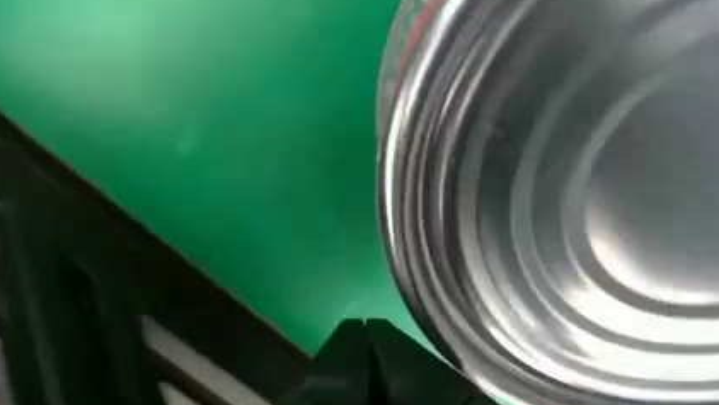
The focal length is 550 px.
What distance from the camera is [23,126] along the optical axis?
10.5 cm

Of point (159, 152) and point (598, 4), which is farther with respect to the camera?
point (159, 152)

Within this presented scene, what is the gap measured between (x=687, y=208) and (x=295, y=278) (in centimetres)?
7.1

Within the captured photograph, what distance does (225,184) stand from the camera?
0.356 feet

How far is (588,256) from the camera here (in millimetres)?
95

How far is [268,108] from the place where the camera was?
0.100 meters

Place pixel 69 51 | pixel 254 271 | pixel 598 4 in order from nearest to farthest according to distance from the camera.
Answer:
pixel 598 4
pixel 69 51
pixel 254 271

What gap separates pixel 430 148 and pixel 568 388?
2.03 inches

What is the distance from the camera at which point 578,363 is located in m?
0.100

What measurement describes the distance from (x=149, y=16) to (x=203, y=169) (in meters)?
0.029

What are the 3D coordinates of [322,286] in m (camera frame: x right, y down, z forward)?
(-0.008, 0.018, 0.118)

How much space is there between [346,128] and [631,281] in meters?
0.055

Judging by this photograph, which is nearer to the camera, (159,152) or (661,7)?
(661,7)

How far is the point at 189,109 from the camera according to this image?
10.1 cm

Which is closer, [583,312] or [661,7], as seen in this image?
[661,7]

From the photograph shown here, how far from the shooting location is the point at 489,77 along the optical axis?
7.8cm

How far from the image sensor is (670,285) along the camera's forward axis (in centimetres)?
9.8

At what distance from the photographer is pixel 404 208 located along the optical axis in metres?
0.087

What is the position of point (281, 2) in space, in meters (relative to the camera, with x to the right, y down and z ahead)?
(-0.013, -0.032, 0.092)

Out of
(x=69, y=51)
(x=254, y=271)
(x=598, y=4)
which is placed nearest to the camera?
(x=598, y=4)

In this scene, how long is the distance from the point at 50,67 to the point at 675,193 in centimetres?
10.9

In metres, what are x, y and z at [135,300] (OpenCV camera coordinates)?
(-0.048, 0.021, 0.112)
